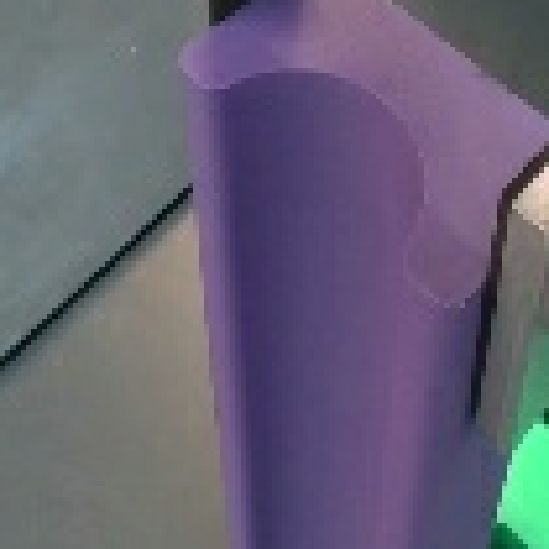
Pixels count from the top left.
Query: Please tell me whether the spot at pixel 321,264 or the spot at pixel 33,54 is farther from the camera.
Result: spot at pixel 33,54
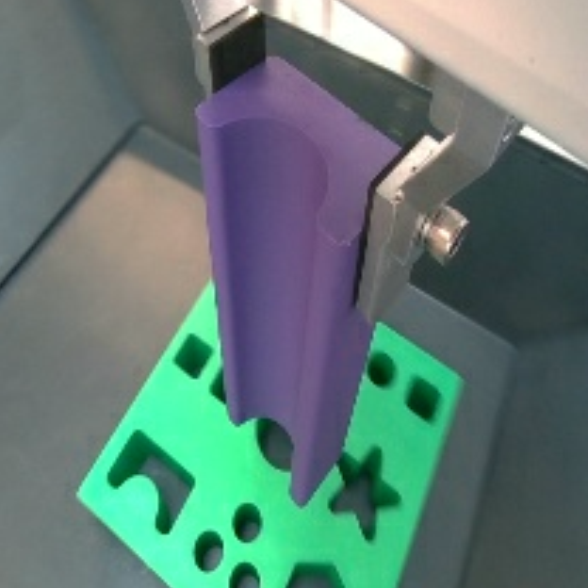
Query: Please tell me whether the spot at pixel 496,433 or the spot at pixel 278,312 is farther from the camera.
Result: spot at pixel 496,433
